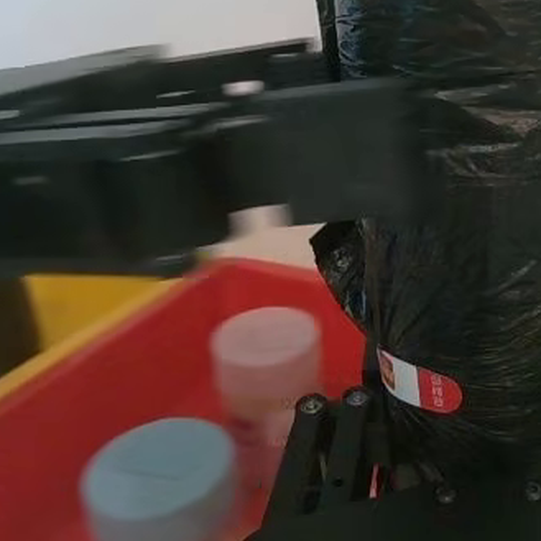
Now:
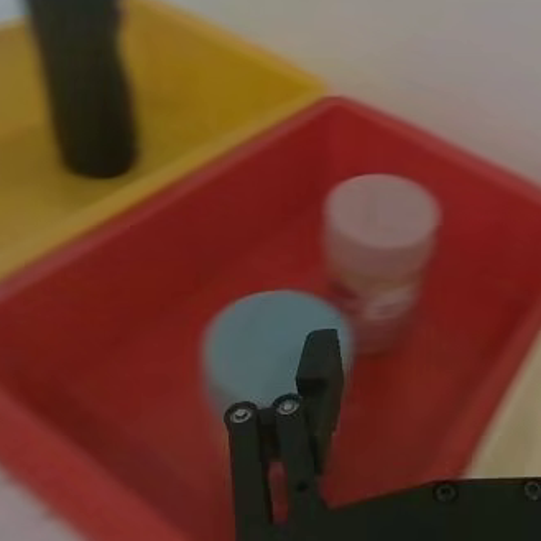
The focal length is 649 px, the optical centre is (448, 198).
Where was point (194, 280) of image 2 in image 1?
hidden
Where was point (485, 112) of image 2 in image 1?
hidden
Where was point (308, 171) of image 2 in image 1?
hidden
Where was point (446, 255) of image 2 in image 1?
hidden
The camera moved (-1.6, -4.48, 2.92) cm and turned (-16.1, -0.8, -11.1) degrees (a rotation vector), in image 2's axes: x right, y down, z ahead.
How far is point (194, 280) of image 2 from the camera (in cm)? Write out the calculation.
In image 1: hidden, so can't triangulate
Depth by eye ≈ 34.9 cm
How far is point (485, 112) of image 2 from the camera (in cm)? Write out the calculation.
In image 1: hidden, so can't triangulate
Depth by eye ≈ 42.1 cm
